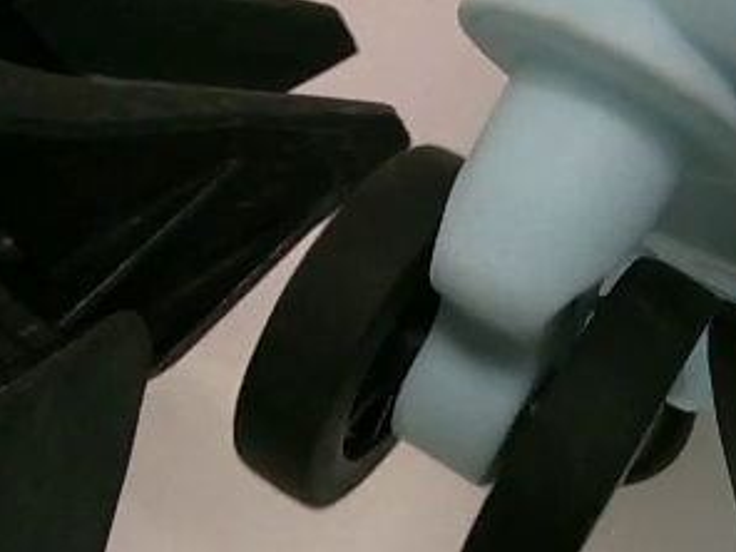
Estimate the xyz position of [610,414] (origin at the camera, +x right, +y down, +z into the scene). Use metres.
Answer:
(0.028, 0.016, 0.115)

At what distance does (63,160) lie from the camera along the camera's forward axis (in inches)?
6.99

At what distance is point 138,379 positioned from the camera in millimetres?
150

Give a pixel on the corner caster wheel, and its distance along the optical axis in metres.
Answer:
(319, 349), 0.120 metres

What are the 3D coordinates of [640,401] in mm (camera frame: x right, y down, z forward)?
(32, 15, 115)

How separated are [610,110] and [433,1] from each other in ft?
0.929

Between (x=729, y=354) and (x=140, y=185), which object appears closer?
(x=729, y=354)

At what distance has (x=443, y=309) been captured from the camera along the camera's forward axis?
0.122 m

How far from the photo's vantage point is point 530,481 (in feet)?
0.381

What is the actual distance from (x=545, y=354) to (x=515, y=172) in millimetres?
24

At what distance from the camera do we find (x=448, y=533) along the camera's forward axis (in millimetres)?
332

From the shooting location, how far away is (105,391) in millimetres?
138

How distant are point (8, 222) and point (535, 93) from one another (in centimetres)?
10.7

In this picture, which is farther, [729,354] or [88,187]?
[88,187]

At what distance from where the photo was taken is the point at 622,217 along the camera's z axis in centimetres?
10.9

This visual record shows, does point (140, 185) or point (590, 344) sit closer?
point (590, 344)

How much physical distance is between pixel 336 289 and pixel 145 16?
0.121m

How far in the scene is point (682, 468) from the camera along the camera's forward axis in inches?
12.04
